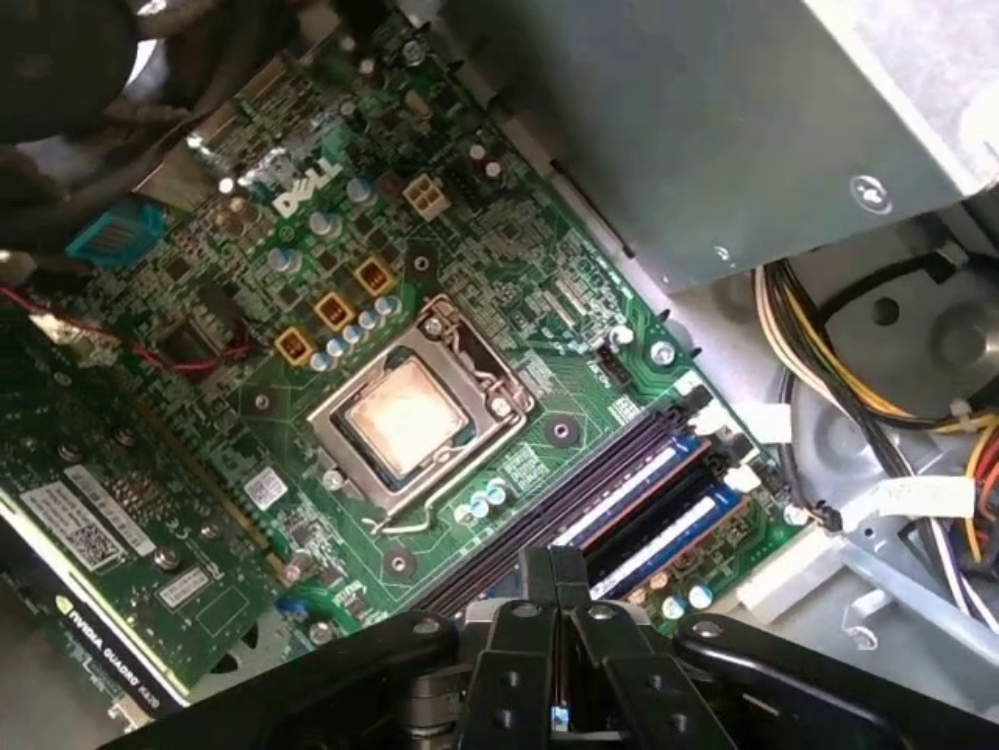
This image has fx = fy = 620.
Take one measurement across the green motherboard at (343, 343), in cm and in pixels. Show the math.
Physical span ≈ 17.6 cm
Endpoints: (79, 570), (540, 176)
Span in the image = √((540 - 79)² + (570 - 176)²) = 606 px
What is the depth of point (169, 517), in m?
0.186
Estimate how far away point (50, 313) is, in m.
0.215
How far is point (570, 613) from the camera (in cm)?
11.9
